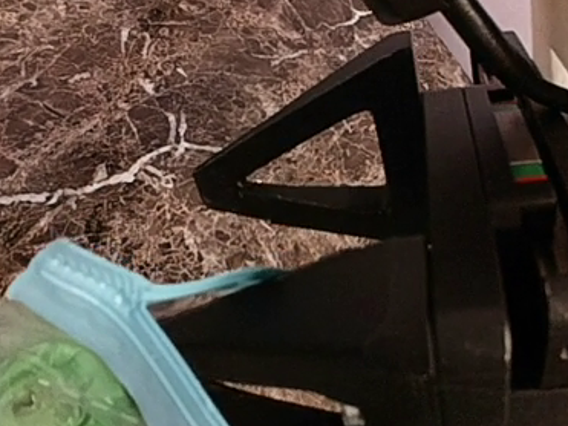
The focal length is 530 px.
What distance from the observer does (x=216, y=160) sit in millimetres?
158

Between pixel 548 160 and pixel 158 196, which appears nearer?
pixel 548 160

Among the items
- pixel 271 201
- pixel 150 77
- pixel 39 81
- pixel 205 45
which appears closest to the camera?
pixel 271 201

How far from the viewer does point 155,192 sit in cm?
31.2

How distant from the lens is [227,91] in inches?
14.69

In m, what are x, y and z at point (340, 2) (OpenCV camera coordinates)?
(0.053, -0.211, 0.495)

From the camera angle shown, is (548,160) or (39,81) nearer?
(548,160)

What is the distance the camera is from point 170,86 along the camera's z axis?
34.7 cm

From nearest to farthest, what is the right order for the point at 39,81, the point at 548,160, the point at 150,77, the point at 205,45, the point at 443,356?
the point at 443,356
the point at 548,160
the point at 39,81
the point at 150,77
the point at 205,45

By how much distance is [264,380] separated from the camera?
8.0 centimetres

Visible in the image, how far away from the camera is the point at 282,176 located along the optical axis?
36.9 cm

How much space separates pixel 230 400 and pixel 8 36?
29.1 cm

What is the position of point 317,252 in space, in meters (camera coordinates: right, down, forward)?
(0.023, 0.027, 0.361)

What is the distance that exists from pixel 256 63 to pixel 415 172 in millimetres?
277

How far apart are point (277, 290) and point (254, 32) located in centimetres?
36.6

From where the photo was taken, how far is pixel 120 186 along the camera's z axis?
0.301 meters

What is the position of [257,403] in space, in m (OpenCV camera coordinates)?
(-0.006, 0.041, 0.109)

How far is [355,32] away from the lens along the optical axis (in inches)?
19.27

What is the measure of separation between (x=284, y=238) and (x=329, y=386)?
0.279 metres

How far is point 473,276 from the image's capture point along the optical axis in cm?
6.5

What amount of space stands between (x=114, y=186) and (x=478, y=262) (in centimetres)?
26.5

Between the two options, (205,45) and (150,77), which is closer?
(150,77)
